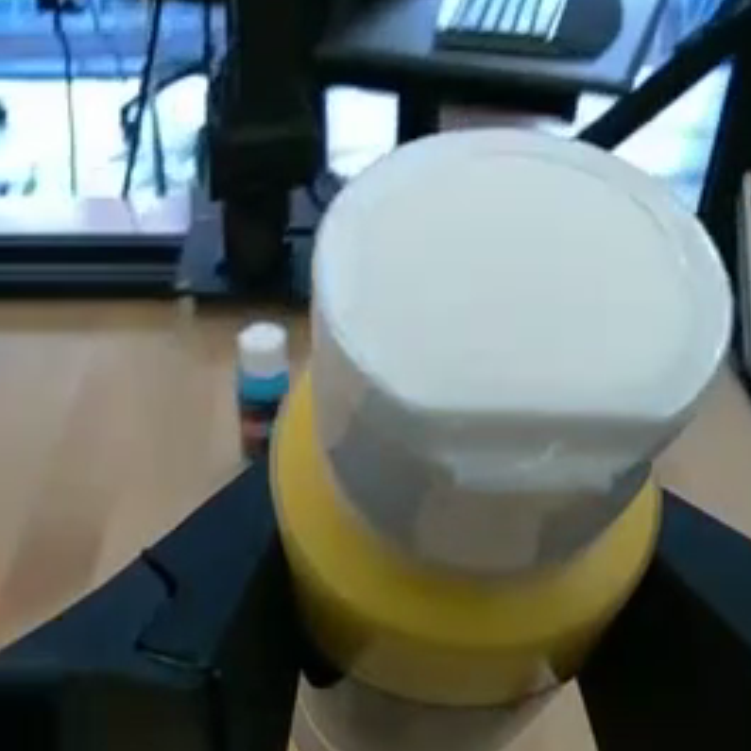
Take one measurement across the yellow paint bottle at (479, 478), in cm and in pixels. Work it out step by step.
Actual size ~ 3.4 cm
Opposite edges: (283, 413), (654, 537)
Apparent size = sqrt((654 - 283)**2 + (537 - 413)**2) = 391 px
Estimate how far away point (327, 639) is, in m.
0.080
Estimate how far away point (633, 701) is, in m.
0.080
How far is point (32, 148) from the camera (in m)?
2.754
